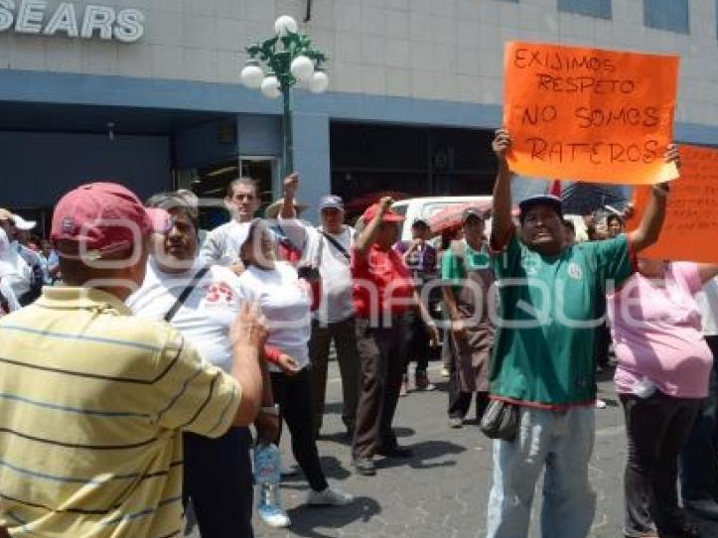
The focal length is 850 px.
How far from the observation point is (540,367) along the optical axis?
3.64 meters

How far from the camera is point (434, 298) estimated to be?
11.1m

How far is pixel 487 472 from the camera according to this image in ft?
18.9

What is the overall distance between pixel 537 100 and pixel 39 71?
13.9 meters

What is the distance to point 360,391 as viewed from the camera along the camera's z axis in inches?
240

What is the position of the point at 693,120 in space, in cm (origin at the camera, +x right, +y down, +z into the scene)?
(1022, -453, 2589)

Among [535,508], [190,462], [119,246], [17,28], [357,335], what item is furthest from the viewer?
[17,28]

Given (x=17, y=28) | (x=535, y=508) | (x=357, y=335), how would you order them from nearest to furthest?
(x=535, y=508), (x=357, y=335), (x=17, y=28)

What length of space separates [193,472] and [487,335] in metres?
4.20

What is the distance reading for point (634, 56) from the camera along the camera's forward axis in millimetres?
3850

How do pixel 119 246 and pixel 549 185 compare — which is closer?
pixel 119 246

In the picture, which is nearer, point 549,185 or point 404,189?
point 549,185

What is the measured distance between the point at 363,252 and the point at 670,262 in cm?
240

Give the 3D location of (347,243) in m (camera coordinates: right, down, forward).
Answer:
(-0.09, -0.20, 6.54)

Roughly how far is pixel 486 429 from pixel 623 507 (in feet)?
5.85

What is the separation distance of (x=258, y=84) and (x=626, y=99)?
1083 centimetres

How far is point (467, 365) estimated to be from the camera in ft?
23.4

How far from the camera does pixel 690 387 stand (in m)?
4.18

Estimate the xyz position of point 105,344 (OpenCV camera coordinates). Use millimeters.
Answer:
(-584, 175, 1953)

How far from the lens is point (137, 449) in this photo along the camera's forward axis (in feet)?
6.61

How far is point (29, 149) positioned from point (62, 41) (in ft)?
13.9

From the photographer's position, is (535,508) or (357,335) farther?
(357,335)

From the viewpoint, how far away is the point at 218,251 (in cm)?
575
